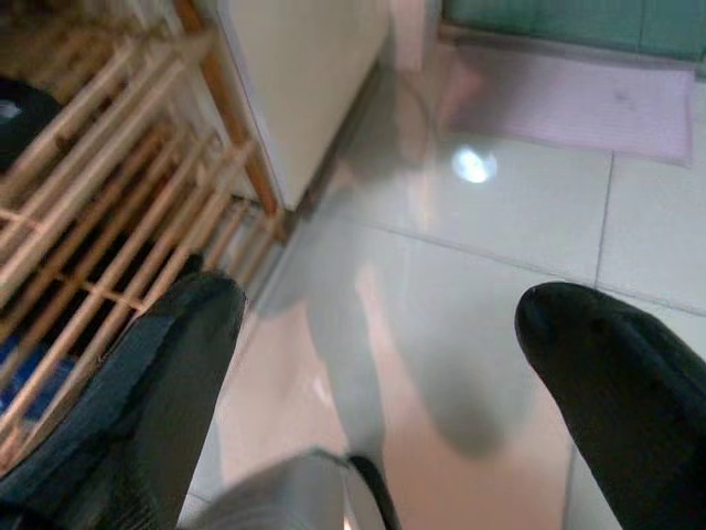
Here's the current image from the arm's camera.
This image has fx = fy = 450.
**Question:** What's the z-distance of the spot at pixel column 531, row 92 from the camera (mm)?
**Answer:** About 970 mm.

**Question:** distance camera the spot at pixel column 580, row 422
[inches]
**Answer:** I'd estimate 3.3 in.

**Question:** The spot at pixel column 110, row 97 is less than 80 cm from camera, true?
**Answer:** yes

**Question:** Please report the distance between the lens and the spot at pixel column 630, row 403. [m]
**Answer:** 0.069 m, roughly.

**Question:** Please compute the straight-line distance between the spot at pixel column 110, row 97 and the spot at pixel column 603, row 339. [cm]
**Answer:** My estimate is 52.4 cm.

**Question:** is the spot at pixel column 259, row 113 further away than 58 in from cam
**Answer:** no

